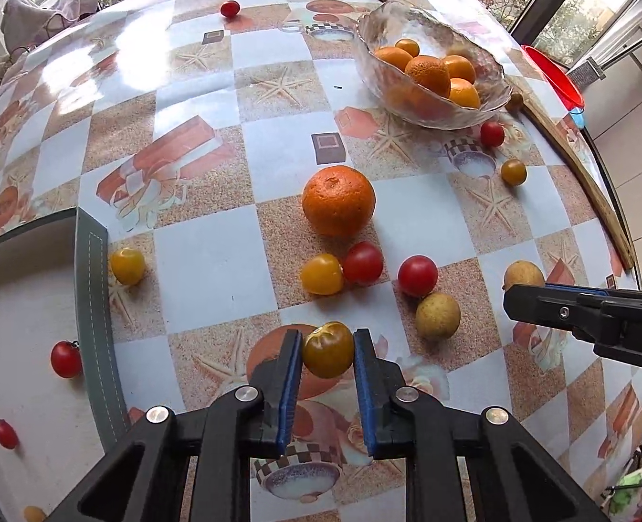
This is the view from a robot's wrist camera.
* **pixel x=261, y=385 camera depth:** 8 centimetres.
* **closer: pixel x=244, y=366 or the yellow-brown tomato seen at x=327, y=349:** The yellow-brown tomato seen at x=327, y=349.
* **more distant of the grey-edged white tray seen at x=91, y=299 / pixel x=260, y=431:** The grey-edged white tray seen at x=91, y=299.
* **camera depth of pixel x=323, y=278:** 15 centimetres.
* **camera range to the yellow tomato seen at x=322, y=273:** 15 centimetres.
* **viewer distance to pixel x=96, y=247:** 14 centimetres.
